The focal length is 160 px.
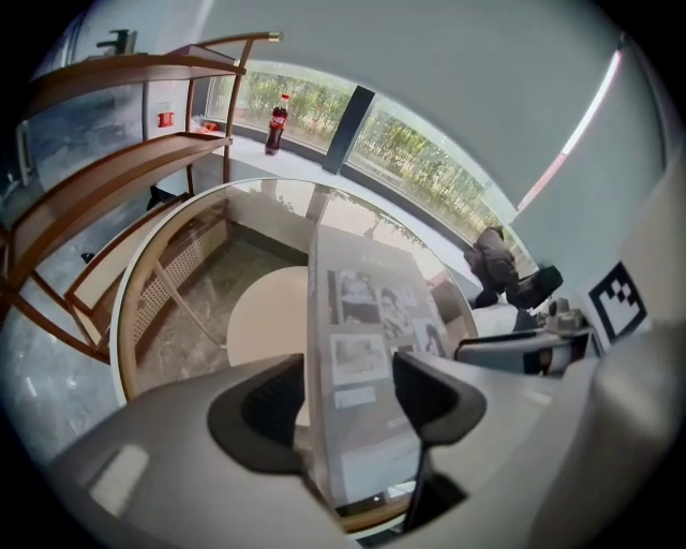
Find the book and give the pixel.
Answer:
[364, 321]

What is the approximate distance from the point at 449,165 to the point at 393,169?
0.268 meters

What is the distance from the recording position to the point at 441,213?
2.557 feet

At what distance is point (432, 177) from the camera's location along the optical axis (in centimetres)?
66.9

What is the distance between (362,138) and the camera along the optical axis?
610 millimetres

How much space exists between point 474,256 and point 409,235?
1.811ft

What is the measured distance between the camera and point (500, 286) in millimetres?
638

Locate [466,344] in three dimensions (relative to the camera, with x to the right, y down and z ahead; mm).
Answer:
(117, 70, 133)

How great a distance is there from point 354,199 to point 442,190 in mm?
581

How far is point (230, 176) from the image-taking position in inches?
17.93

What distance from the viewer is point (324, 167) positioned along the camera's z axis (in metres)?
0.624

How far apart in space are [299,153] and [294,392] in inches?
34.06

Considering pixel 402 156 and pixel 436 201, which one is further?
pixel 436 201

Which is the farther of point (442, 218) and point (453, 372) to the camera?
point (442, 218)

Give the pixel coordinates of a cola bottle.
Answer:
(278, 124)

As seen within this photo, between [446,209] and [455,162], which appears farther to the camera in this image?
[446,209]

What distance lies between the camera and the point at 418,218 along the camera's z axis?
0.774 meters

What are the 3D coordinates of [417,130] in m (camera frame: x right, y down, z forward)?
(0.291, -0.617, 0.522)

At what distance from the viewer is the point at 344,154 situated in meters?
0.576
